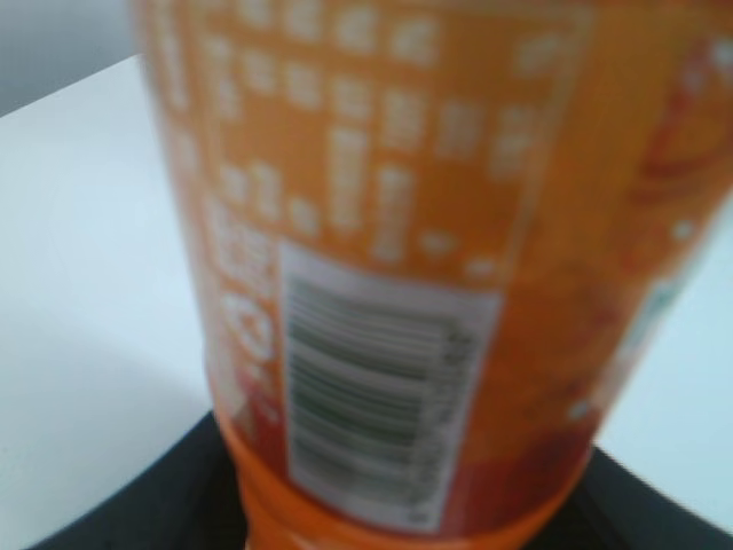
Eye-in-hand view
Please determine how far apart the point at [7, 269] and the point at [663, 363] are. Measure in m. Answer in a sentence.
A straight line from the point at [7, 269] to the point at [663, 363] would be 0.27 m long.
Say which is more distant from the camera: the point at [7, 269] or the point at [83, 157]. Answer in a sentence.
Of the two, the point at [7, 269] and the point at [83, 157], the farther is the point at [83, 157].
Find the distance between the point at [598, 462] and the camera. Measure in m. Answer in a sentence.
The depth of the point at [598, 462] is 0.09 m.
